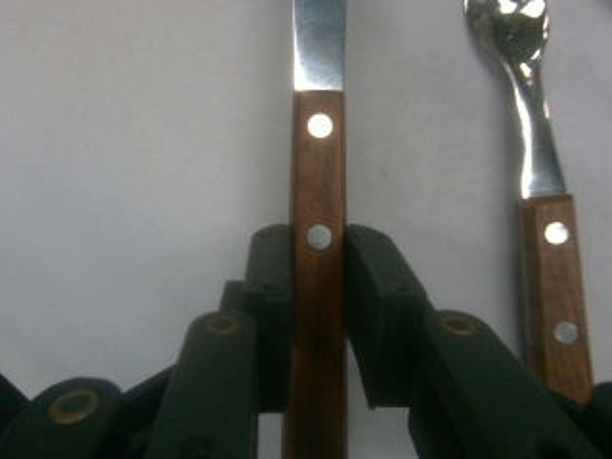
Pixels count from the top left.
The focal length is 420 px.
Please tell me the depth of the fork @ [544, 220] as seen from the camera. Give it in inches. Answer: 4.7in
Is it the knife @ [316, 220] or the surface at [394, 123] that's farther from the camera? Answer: the surface at [394, 123]
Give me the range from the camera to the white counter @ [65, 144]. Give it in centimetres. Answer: 13.2cm
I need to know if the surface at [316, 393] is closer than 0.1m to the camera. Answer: yes
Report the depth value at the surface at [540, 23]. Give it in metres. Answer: 0.130m
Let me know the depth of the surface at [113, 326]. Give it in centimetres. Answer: 12.8cm
